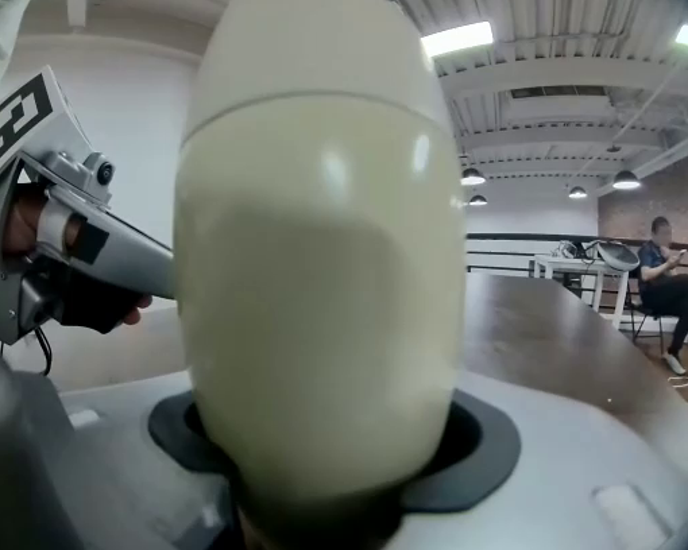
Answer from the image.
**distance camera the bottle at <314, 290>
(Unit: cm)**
4.9 cm

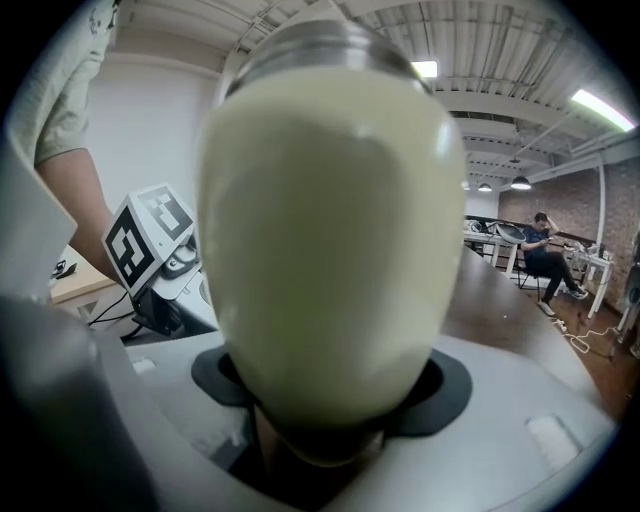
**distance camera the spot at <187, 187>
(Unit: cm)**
102.9 cm

